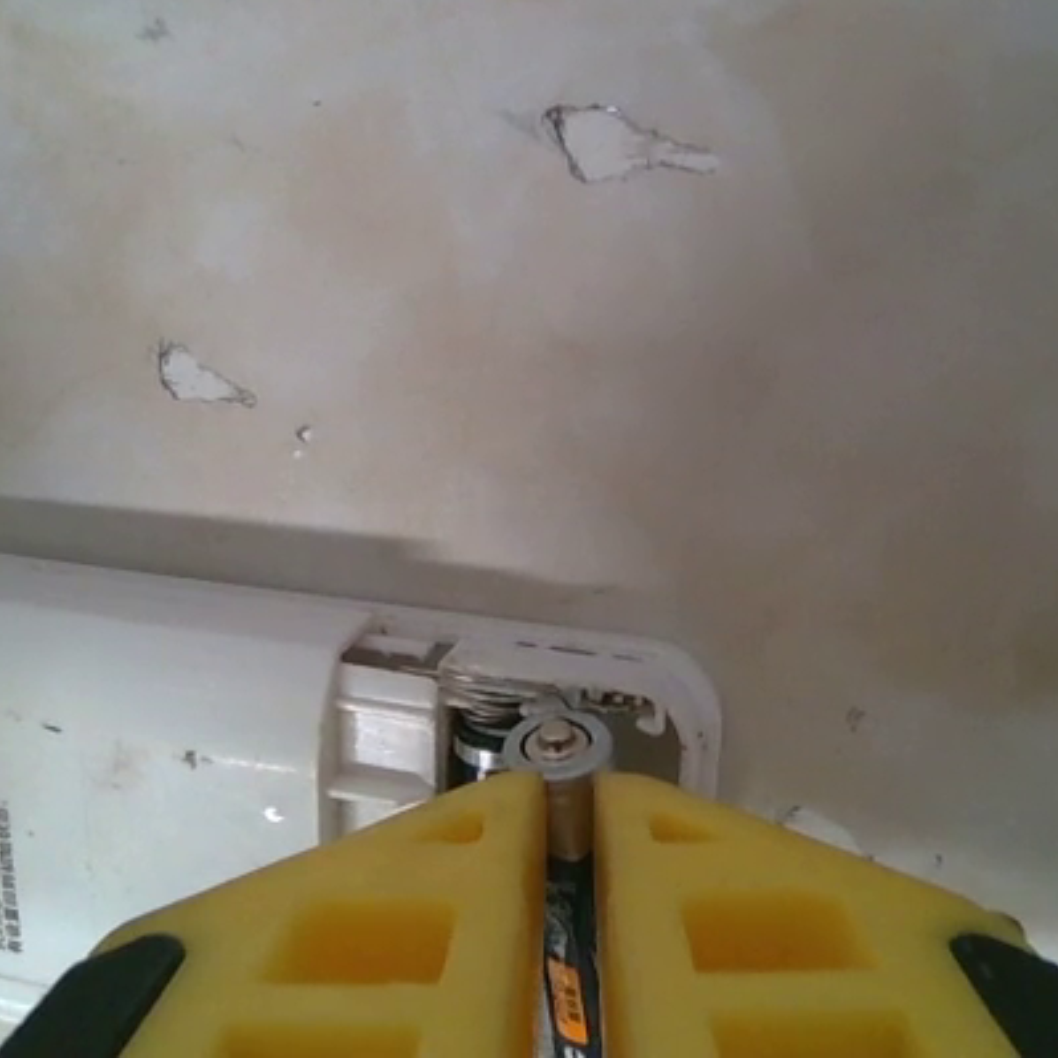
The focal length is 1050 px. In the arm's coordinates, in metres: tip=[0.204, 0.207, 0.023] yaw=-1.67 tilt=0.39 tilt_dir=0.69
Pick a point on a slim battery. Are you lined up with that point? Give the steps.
Slim battery: at (560, 743)
Going straight down, the gripper lands at: (615, 742)
Offset right in the picture ~ -0.002 m
Offset up in the picture ~ 0.007 m
Picture right, in the arm's axes = (cos(yaw), sin(yaw)) = (cos(-1.67), sin(-1.67)) = (-0.099, -0.995)
Picture up, in the arm's axes = (-sin(yaw), cos(yaw)) = (0.995, -0.099)
Move = offset right * picture right + offset up * picture up = -0.002 * (-0.099, -0.995) + 0.007 * (0.995, -0.099) = (0.007, 0.001) m
Goal = tip + move = (0.204, 0.207) + (0.007, 0.001) = (0.211, 0.208) m
Length of the move = sqrt(0.007**2 + 0.001**2) = 0.007 m
Lined up (within 0.02 m)? 0.007 < 0.02, so yes
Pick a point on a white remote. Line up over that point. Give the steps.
White remote: at (88, 714)
Going straight down, the gripper lands at: (615, 742)
Offset right in the picture ~ -0.050 m
Offset up in the picture ~ 0.005 m
Picture right, in the arm's axes = (cos(yaw), sin(yaw)) = (cos(-1.67), sin(-1.67)) = (-0.099, -0.995)
Picture up, in the arm's axes = (-sin(yaw), cos(yaw)) = (0.995, -0.099)
Move = offset right * picture right + offset up * picture up = -0.050 * (-0.099, -0.995) + 0.005 * (0.995, -0.099) = (0.010, 0.049) m
Goal = tip + move = (0.204, 0.207) + (0.010, 0.049) = (0.214, 0.256) m
Length of the move = sqrt(0.010**2 + 0.049**2) = 0.050 m
Lined up to begin with (within 0.02 m)? 0.050 >= 0.02, so no
